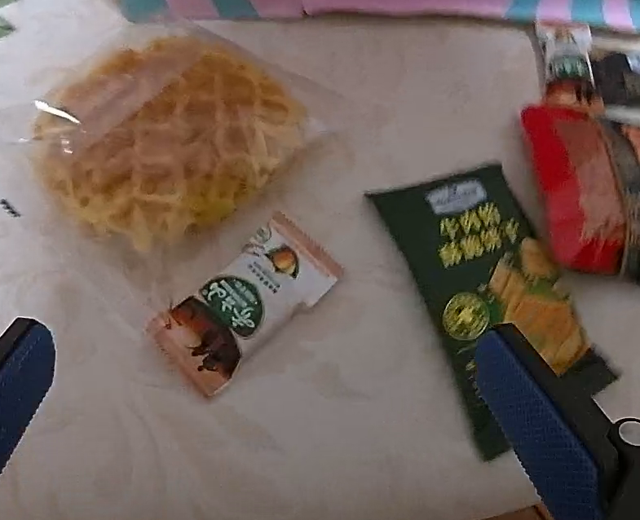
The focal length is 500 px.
sensor-to-point at 403,373 distance: 145 millimetres
measured depth of the point at 132,387: 137 millimetres
estimated depth of the point at 559,21: 211 millimetres
camera-to-point at 98,401 distance: 134 millimetres
the point at 1,145 depth (from camera): 169 millimetres
depth reading for the point at 392,191: 168 millimetres
the point at 166,329 camera range: 142 millimetres
